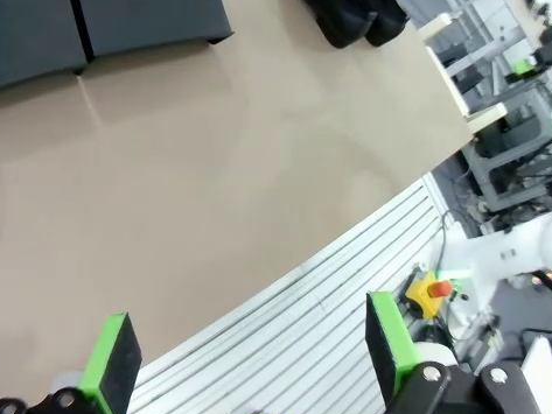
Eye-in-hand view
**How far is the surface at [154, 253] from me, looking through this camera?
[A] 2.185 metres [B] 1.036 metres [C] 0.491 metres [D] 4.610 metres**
C

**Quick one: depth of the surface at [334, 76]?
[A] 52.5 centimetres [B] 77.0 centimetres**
B

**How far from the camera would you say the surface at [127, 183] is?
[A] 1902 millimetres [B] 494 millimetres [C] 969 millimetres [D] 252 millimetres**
B

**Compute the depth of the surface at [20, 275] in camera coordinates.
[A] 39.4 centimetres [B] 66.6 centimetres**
A

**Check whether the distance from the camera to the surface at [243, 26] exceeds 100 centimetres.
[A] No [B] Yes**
A

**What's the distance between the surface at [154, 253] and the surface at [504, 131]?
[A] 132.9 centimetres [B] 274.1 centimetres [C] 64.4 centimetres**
B

